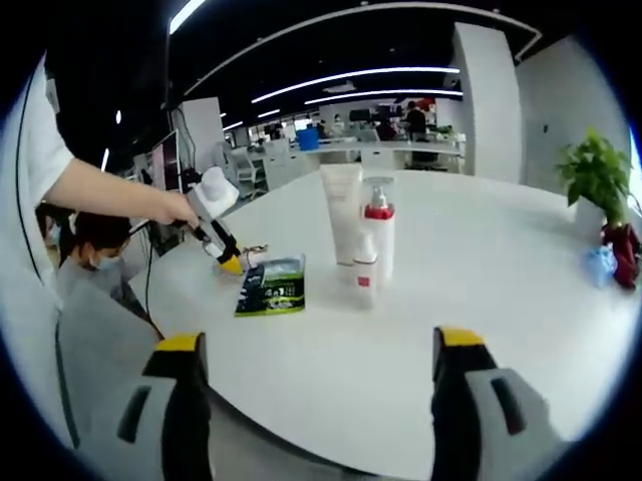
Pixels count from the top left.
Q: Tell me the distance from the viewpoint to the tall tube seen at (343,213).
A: The camera is 28.5 centimetres from the tall tube seen at (343,213).
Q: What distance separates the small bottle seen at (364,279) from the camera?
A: Maybe 25.4 centimetres.
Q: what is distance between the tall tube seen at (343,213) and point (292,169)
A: That's roughly 277.6 centimetres.
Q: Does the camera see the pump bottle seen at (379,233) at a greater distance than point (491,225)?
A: no
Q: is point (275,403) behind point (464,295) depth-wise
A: no
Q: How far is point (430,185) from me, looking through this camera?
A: Depth: 74.0 centimetres.
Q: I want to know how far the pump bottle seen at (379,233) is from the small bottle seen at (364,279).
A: About 6.1 centimetres, straight-line.
